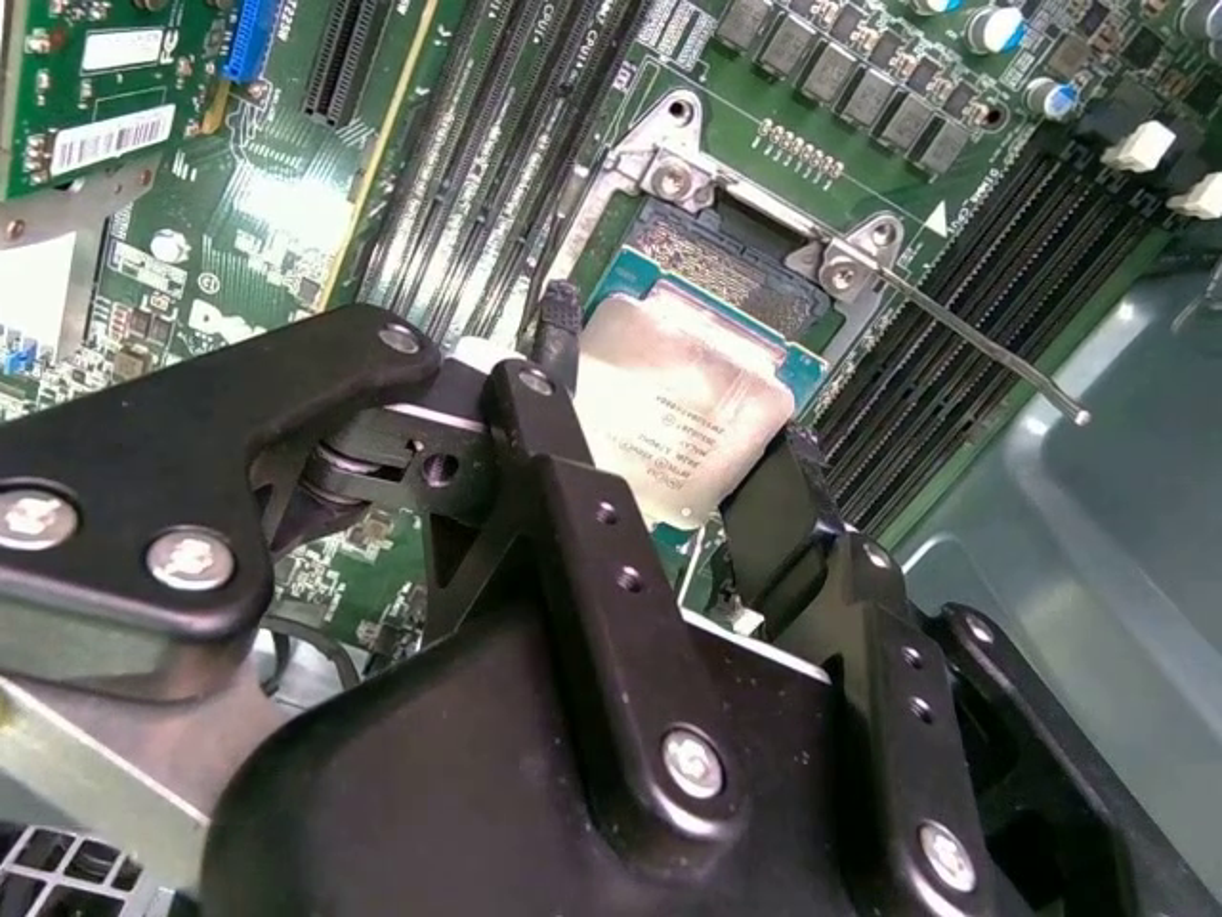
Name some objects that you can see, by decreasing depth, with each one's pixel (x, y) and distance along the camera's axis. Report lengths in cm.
black expansion slot: [1056, 228], 17.5 cm
green expansion card: [432, 163], 16.7 cm
white plastic connector: [1203, 201], 15.7 cm
silver cylindrical capacitor: [1047, 98], 15.7 cm
white plastic connector: [1142, 149], 15.2 cm
black RAM slot: [354, 29], 15.1 cm
silver cylindrical capacitor: [990, 29], 14.9 cm
blue connector: [256, 25], 14.9 cm

